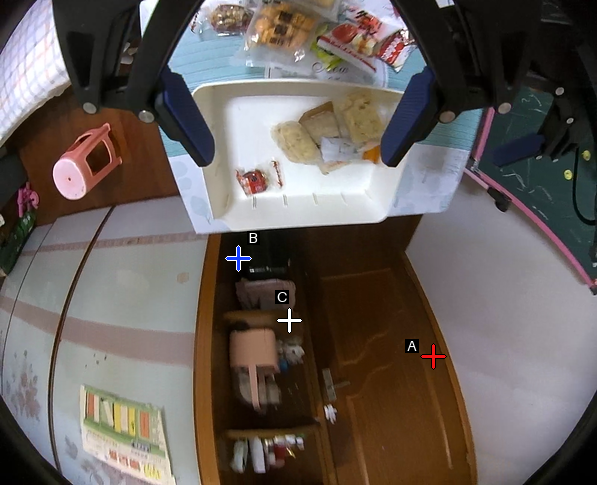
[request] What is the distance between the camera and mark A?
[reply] 1.082 m.
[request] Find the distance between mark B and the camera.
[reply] 1.135 m.
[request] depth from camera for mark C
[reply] 0.795 m.
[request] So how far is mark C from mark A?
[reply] 1.044 m.
